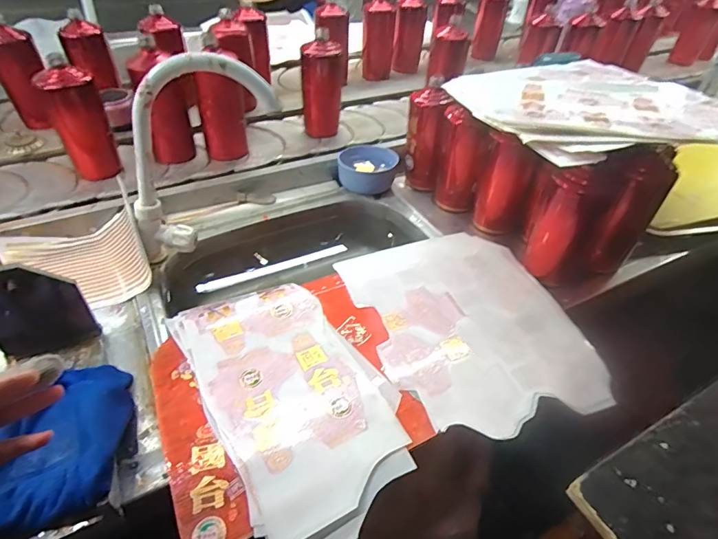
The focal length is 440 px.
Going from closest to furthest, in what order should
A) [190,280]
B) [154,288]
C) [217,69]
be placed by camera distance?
[217,69] < [154,288] < [190,280]

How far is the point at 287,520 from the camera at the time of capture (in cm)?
38.6

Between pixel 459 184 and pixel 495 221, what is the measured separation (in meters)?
0.087

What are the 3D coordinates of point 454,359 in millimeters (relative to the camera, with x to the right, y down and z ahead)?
(116, 109, 529)

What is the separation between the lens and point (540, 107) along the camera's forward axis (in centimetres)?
61.7

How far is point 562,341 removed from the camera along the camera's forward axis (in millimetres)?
551

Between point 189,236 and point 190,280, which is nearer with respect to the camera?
point 189,236

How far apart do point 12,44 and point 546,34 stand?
1059mm

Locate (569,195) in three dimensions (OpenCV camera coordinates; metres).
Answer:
(0.270, -0.095, 0.558)

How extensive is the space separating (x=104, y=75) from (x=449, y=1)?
83.6cm

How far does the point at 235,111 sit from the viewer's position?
797mm

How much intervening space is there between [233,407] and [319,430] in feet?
0.314

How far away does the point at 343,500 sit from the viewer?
400mm

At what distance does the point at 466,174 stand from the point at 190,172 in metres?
0.491

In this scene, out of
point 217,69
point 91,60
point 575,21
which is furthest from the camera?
point 575,21

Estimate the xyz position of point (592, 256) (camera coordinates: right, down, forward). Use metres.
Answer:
(0.334, -0.019, 0.622)

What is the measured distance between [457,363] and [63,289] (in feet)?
1.485

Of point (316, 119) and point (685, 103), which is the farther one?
point (316, 119)

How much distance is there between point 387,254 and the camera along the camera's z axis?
67.6cm

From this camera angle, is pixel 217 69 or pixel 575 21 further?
pixel 575 21

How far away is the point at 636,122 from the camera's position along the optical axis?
567 mm

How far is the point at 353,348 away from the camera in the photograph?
539 mm

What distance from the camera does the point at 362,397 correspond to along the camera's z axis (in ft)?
1.601
